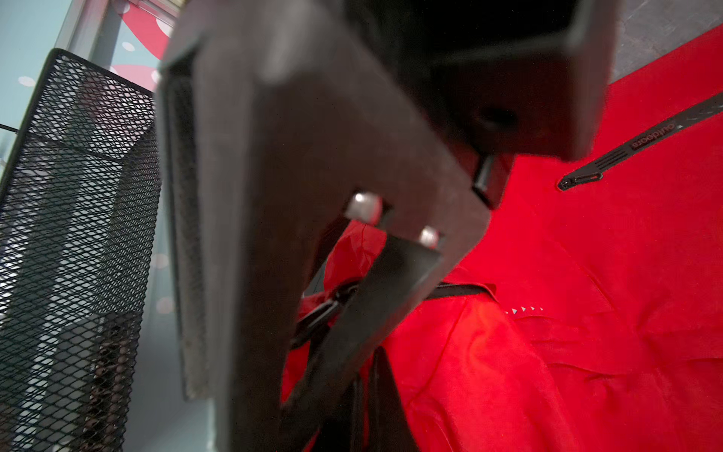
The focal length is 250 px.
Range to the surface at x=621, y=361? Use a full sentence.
From the lens, the surface at x=621, y=361 is about 20.8 cm away.
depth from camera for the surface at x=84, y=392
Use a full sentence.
The surface at x=84, y=392 lies at roughly 16.5 cm from the camera.
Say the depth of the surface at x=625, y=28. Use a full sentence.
The estimated depth of the surface at x=625, y=28 from the camera is 28.0 cm.
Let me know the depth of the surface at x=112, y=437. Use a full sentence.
The distance between the lens and the surface at x=112, y=437 is 16.8 cm.
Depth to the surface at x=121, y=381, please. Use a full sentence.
The estimated depth of the surface at x=121, y=381 from the camera is 18.0 cm.
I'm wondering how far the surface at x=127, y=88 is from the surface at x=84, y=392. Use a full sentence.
Measured in 3D, the distance from the surface at x=84, y=392 to the surface at x=127, y=88 is 23.8 cm.
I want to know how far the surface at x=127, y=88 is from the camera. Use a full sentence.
The surface at x=127, y=88 lies at roughly 23.9 cm from the camera.
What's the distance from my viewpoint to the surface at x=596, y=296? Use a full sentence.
In this image, the depth of the surface at x=596, y=296 is roughly 23.6 cm.
